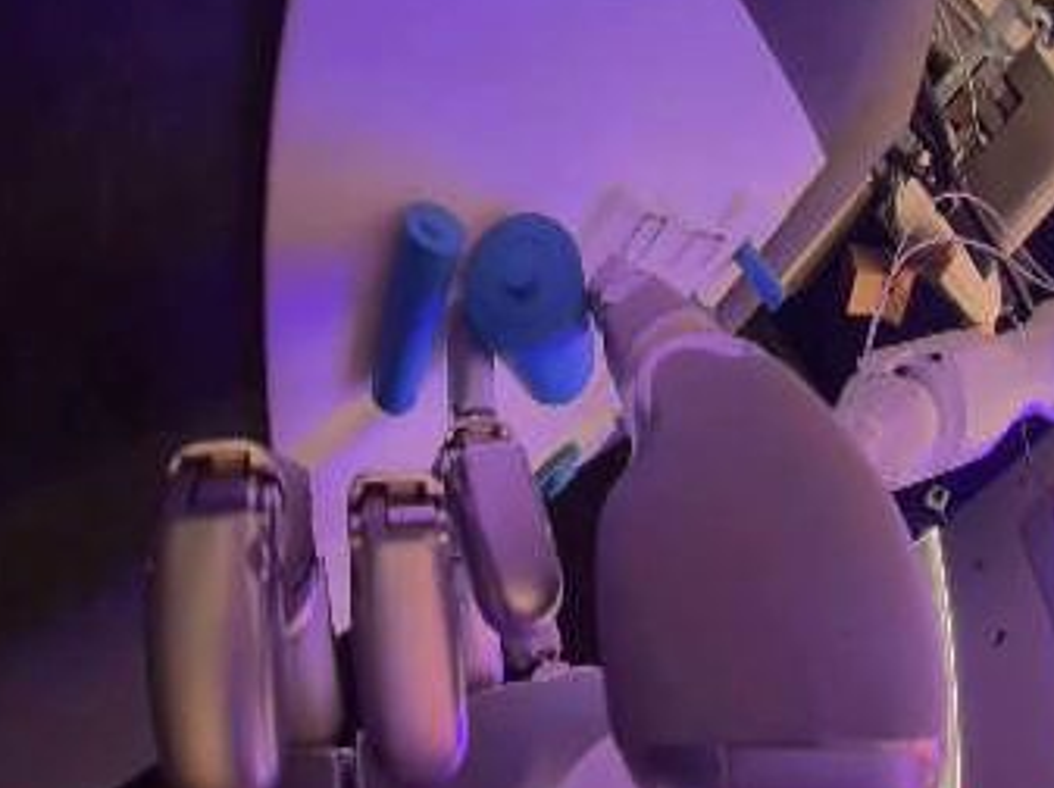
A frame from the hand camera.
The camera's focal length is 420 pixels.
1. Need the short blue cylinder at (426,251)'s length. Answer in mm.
48 millimetres
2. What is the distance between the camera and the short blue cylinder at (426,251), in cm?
8 centimetres
